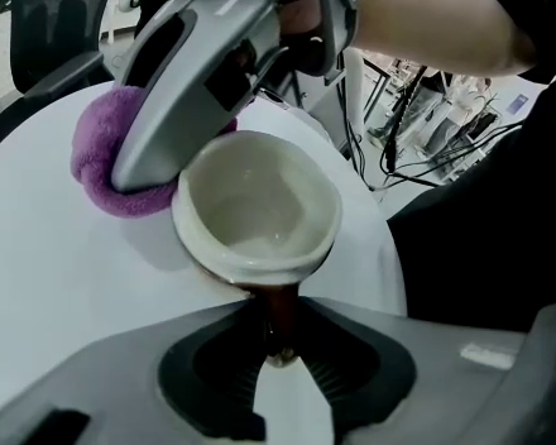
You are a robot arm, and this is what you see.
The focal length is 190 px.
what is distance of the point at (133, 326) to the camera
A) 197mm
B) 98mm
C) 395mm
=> B
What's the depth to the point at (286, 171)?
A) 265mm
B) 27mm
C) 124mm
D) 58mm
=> C
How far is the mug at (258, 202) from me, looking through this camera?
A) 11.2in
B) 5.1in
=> B
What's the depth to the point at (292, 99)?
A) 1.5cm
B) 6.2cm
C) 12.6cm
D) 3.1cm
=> C
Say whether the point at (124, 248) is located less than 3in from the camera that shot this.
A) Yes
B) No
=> B
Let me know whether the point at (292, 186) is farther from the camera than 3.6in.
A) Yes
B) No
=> A
